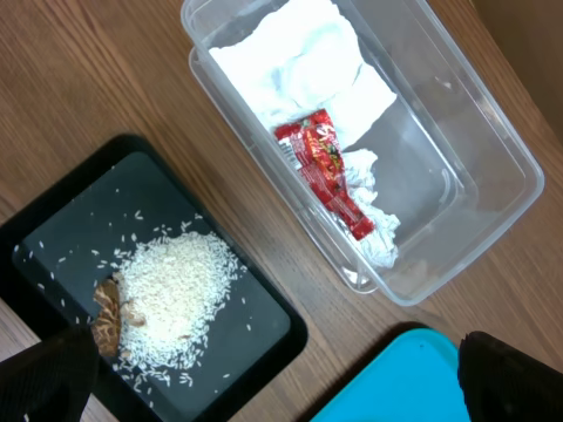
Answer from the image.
The distance between the lens and point (432,100) is 16.1 inches.
Relative to the camera, point (496,77) sits at a depth of 18.1 inches.
The Euclidean distance from point (432,100) to point (474,281) measures 8.5 inches.
The estimated depth of point (271,243) from the camera is 16.1 inches.
Seen from the camera, point (388,381) lies at a depth of 16.6 inches.
Of point (474,281) and point (123,365), the one sitting further away is point (474,281).
The scene depth at point (119,95) is 15.2 inches.
